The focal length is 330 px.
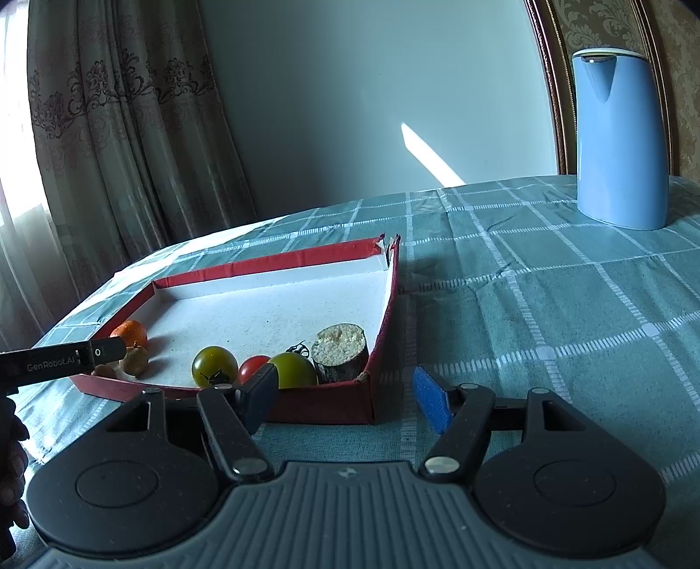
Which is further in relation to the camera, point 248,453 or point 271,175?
point 271,175

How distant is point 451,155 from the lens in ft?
3.151

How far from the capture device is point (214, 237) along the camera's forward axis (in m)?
0.664

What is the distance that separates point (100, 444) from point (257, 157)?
54.41 inches

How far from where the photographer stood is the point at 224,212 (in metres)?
1.256

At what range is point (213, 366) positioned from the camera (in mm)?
207

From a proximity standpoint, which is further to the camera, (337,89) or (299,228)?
(337,89)

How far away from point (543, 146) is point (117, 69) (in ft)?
4.668

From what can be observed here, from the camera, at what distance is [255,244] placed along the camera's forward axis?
522mm

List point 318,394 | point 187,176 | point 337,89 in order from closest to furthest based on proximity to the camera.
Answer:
point 318,394 → point 337,89 → point 187,176

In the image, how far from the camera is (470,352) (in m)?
0.198

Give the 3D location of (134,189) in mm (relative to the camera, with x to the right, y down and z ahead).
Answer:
(-677, -330, 850)

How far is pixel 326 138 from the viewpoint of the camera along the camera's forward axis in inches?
43.47

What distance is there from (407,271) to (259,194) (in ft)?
3.913

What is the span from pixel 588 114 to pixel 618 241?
0.557 feet

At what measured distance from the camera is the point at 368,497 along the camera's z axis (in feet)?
0.160

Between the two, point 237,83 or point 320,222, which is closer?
point 320,222

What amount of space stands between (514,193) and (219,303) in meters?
0.473

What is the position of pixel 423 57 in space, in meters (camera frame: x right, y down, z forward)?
(0.244, -0.746, 0.822)

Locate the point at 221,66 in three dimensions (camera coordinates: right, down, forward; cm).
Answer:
(-53.8, -97.0, 108.3)

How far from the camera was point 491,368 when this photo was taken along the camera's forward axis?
0.593 feet

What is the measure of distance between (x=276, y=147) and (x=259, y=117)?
155 millimetres

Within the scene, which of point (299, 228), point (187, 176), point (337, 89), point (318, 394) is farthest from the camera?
point (187, 176)
